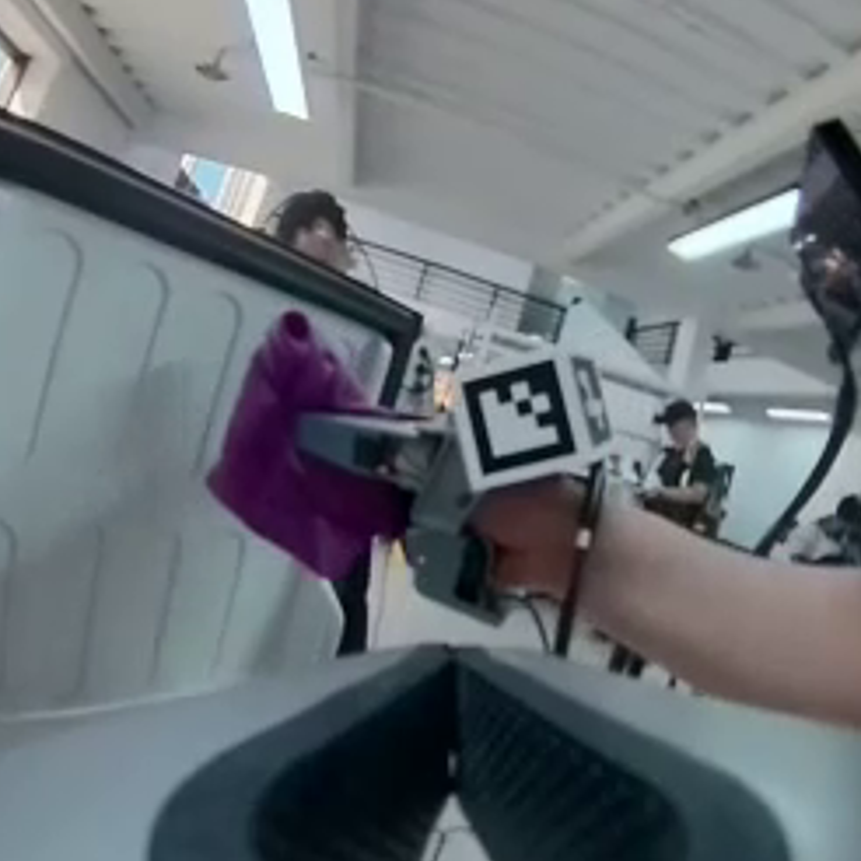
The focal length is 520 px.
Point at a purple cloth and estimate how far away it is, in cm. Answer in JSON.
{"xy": [299, 502], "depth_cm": 32.5}
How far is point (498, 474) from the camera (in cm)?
26.2
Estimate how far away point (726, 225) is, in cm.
243.9
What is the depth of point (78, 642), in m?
0.293
